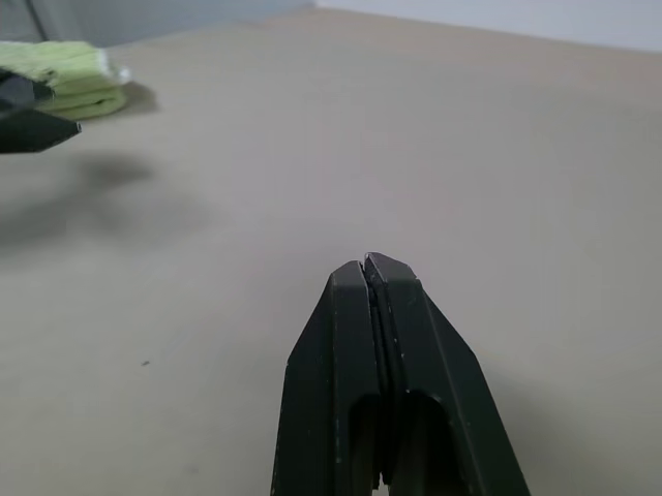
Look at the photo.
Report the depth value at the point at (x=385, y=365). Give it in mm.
64 mm

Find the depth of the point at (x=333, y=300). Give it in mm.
73 mm

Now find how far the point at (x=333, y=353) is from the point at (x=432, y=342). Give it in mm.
16 mm

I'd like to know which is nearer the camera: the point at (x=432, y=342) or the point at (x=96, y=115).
The point at (x=432, y=342)

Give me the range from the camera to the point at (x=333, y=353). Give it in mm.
64 mm

